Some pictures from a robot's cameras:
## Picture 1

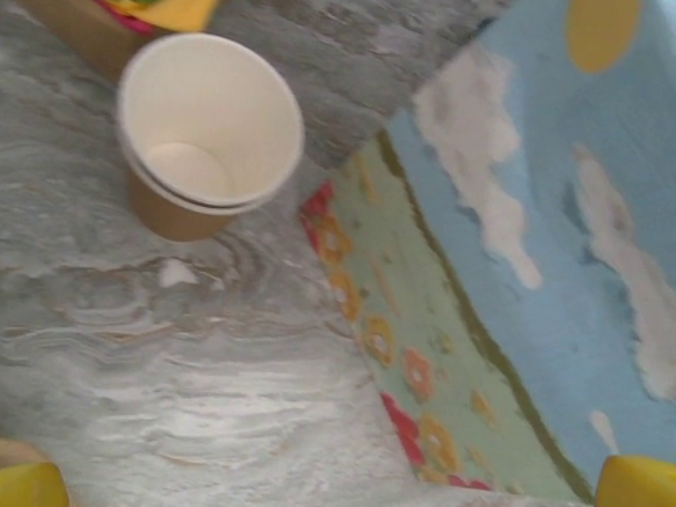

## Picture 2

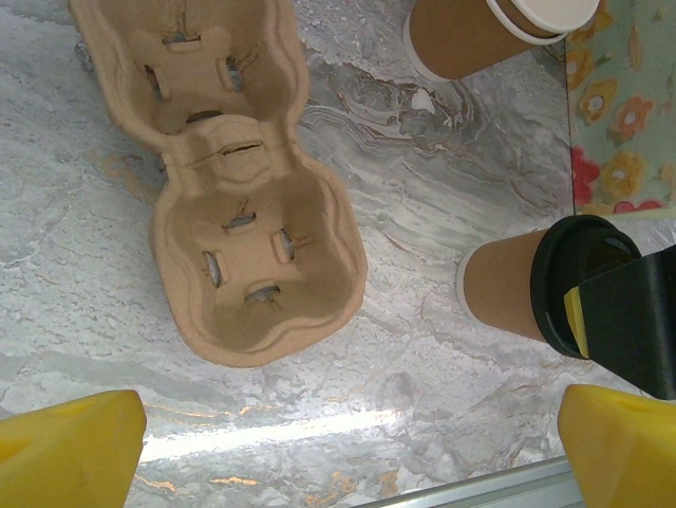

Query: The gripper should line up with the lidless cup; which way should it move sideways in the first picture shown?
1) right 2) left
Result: 2) left
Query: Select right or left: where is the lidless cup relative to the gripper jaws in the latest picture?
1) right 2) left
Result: 1) right
